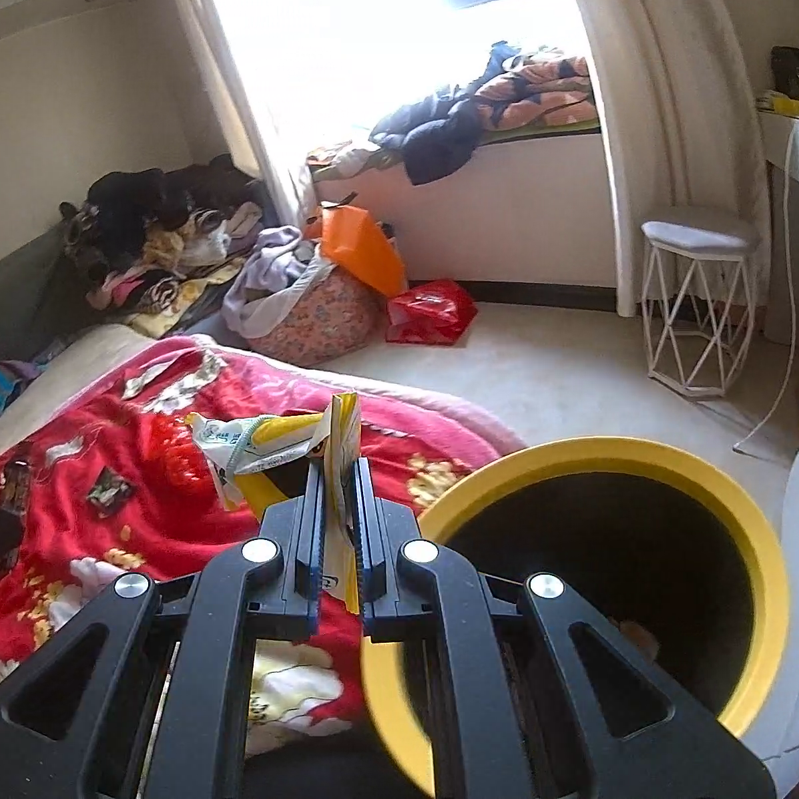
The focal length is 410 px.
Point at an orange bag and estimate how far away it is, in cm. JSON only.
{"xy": [362, 249], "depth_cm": 157.3}
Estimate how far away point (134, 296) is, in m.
1.722
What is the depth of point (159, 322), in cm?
168.1
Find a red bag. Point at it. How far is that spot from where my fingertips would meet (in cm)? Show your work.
Where the fingertips would meet: pixel (342, 482), depth ≈ 12.9 cm
Red bag: pixel (428, 312), depth ≈ 153.2 cm
Ahead = object depth − fingertip depth = 153.2 − 12.9 = 140.3 cm
Right of the fingertips ≈ 34.2 cm
Down from the fingertips ≈ -25.5 cm
Total distance = √(ahead² + right² + down²) = √(140.3² + 34.2² + (-25.5)²) = 146.6 cm
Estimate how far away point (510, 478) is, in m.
0.277
